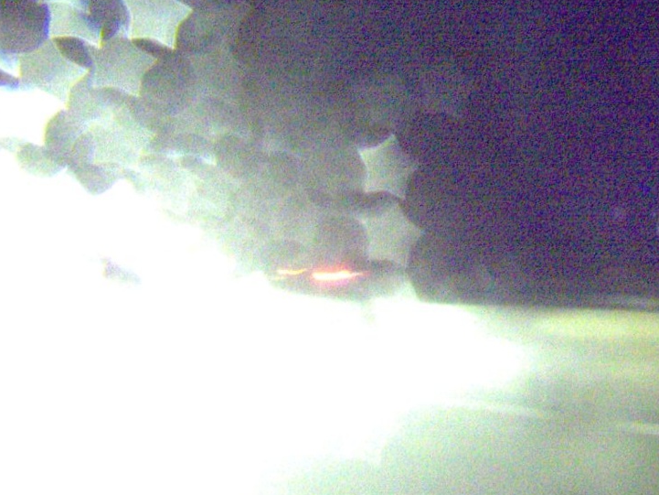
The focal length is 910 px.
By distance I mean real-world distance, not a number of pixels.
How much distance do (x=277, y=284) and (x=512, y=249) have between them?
177 ft

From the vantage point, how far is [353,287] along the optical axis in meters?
14.3

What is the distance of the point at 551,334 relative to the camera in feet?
27.1

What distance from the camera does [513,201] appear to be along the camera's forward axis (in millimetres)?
65383

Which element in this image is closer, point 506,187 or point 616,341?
point 616,341

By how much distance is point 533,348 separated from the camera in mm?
8421

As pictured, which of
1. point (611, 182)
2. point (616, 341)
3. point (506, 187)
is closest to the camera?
point (616, 341)

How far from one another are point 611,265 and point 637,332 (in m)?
54.6

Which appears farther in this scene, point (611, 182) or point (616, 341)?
point (611, 182)

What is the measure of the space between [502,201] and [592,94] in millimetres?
10118

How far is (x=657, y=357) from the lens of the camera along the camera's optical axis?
24.6 ft

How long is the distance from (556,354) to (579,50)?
182ft

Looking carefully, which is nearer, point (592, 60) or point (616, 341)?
point (616, 341)

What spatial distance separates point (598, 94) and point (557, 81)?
3.31 meters

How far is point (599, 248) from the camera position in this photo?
5972 cm

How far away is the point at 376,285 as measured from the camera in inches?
542

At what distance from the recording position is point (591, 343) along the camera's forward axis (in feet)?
26.0

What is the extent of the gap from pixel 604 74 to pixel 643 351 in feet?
184

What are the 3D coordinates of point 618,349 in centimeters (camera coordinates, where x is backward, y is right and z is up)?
(-777, 254, -87)

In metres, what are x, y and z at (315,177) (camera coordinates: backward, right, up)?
(-2.44, -0.03, 0.18)

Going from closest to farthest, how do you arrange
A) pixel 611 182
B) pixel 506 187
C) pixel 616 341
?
pixel 616 341
pixel 611 182
pixel 506 187

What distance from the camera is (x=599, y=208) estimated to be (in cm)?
5941

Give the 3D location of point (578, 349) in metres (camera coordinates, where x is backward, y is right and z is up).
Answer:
(-8.04, 2.26, -0.90)
